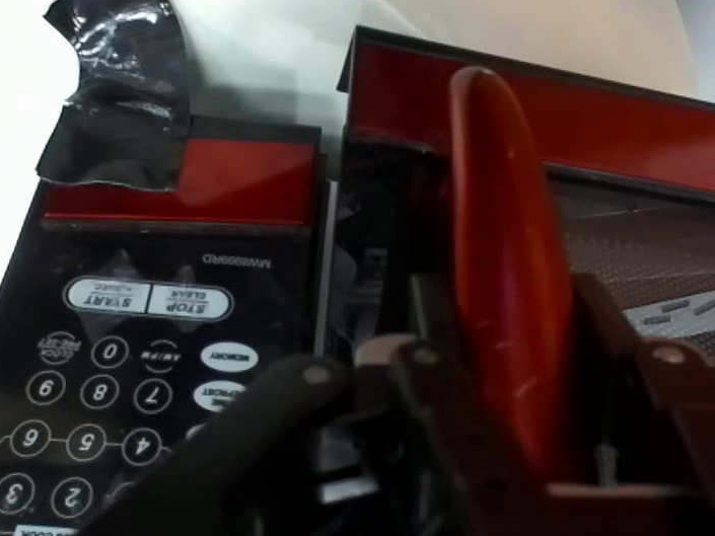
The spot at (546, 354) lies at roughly 5.6 in from the camera.
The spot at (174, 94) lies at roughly 11.4 in from the camera.
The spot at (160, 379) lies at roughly 9.7 in from the camera.
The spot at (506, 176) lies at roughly 6.4 in from the camera.
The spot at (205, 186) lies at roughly 11.0 in from the camera.
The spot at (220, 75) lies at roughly 11.7 in from the camera.
